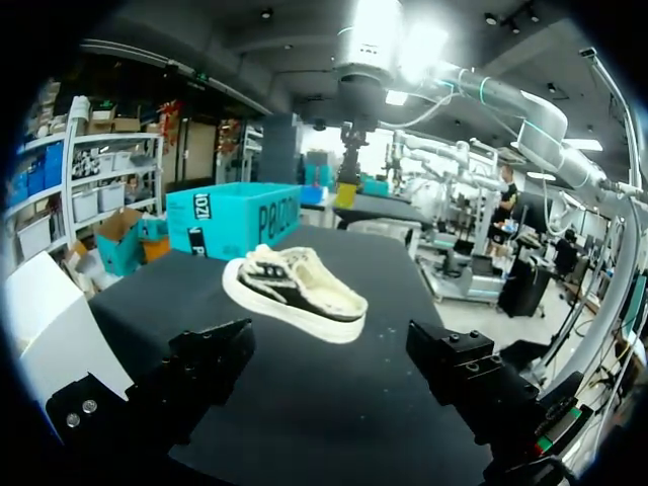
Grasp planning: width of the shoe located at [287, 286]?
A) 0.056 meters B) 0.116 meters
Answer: B
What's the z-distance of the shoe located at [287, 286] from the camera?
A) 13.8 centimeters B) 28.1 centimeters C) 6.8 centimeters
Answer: B
